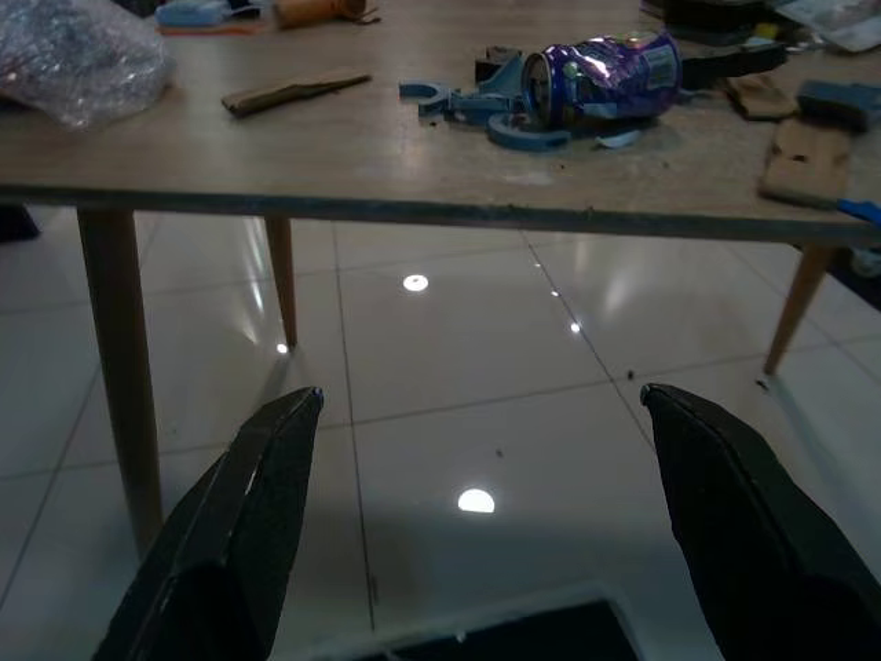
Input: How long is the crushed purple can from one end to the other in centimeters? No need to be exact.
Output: 11 cm
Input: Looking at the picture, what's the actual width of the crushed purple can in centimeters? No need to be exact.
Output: 6 cm
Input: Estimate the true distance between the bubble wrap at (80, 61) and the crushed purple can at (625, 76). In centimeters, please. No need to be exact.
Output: 44 cm
